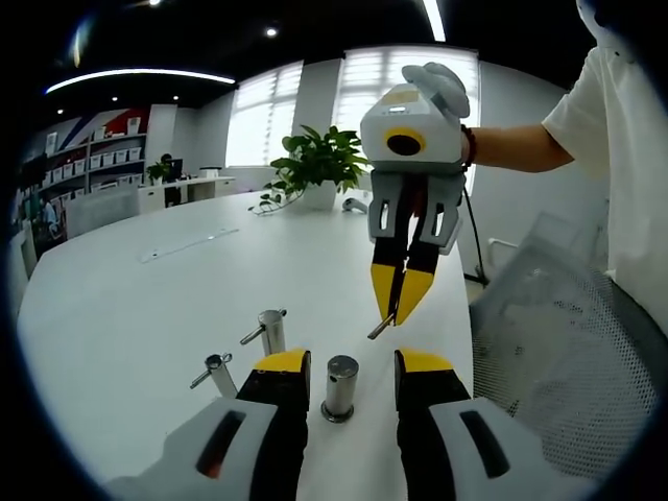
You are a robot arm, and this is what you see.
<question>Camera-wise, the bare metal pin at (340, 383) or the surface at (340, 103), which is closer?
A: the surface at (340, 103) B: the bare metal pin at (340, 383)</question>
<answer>B</answer>
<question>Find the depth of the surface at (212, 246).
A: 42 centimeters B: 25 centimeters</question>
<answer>A</answer>
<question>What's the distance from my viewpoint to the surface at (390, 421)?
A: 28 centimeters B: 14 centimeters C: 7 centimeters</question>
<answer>B</answer>
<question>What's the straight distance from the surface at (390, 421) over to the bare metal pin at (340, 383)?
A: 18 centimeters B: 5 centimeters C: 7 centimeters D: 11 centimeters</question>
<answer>C</answer>
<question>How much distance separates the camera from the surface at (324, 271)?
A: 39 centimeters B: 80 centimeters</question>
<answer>A</answer>
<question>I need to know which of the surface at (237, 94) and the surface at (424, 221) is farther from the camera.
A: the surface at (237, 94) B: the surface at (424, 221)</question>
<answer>A</answer>
